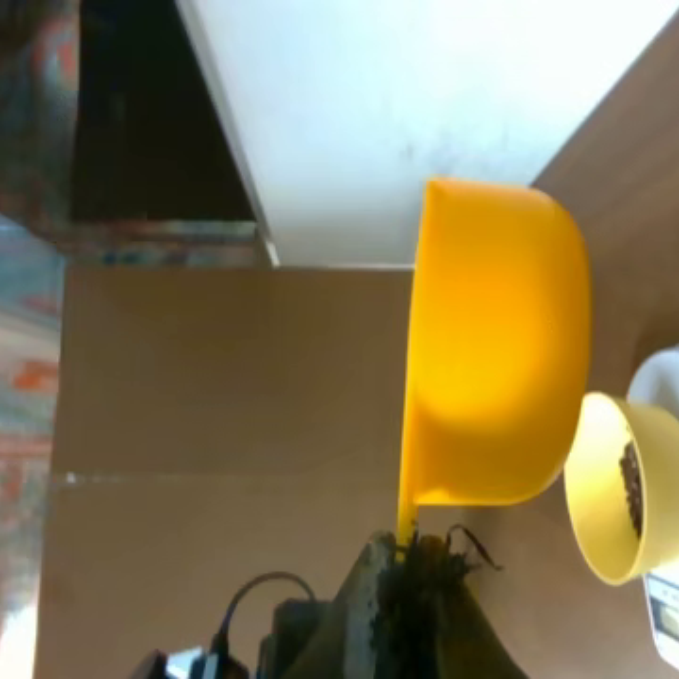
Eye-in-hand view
[request] Exceeds 2 in in width: the small yellow plastic scoop at (500, 295)?
[reply] nope
[request] Please tell me how long the small yellow plastic scoop at (500, 295) is.
[reply] 2.2 in
[request] please estimate depth for the small yellow plastic scoop at (500, 295)
[reply] 3.8 in
